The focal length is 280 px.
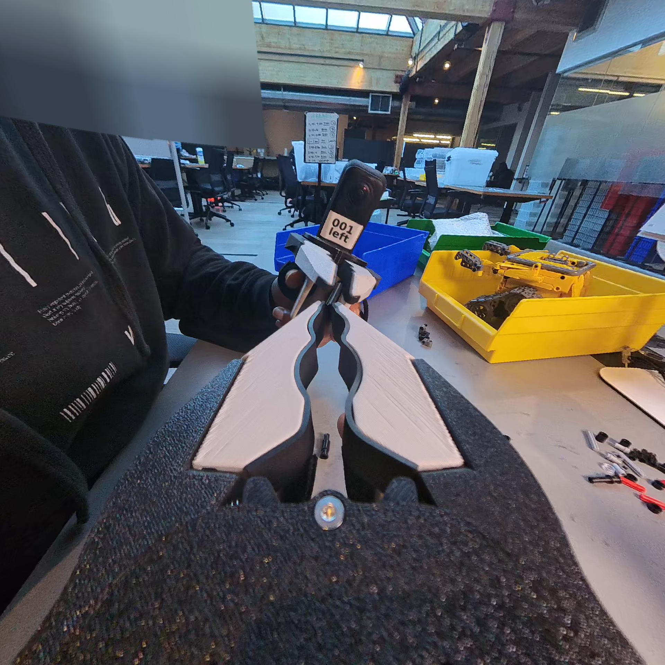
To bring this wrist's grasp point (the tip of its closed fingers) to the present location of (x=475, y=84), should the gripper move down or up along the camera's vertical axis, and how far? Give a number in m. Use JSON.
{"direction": "up", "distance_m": 3.803}

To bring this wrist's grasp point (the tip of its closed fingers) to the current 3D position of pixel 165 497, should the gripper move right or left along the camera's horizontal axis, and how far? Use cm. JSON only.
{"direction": "left", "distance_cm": 3.4}

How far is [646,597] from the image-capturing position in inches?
6.87

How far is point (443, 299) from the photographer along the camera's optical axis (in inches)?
17.61

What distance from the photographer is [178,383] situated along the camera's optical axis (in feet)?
1.052

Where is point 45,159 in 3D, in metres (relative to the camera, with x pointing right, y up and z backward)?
(-0.205, 0.123, -0.199)

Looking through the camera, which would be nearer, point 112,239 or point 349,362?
point 349,362

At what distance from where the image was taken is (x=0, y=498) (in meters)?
0.145

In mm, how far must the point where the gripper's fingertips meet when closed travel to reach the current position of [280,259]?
461

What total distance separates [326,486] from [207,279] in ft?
0.988

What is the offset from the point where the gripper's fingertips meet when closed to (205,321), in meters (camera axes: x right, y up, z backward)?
(-0.182, 0.001, -0.247)

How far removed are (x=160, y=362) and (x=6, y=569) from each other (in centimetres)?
17.0

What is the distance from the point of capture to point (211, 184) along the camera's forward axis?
13.535ft

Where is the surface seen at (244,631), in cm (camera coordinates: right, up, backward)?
(-1.2, -4.2, -3.9)

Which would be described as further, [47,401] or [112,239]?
[112,239]

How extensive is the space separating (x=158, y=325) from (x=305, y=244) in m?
0.192

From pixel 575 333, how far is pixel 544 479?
235 millimetres

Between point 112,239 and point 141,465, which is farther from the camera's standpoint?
point 112,239

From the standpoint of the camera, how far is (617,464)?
0.252 m

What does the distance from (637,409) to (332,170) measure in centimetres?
295.2

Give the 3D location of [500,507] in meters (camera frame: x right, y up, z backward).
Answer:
(0.034, -0.035, -0.056)

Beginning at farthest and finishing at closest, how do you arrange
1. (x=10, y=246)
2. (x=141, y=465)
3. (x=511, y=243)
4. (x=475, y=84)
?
(x=475, y=84)
(x=511, y=243)
(x=10, y=246)
(x=141, y=465)

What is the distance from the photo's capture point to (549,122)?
4827 mm

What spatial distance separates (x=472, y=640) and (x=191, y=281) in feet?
1.369

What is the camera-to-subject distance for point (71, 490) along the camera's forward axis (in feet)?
0.600

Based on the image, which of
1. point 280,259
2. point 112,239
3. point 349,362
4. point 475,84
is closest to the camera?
point 349,362

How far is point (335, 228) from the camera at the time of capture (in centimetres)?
29.9
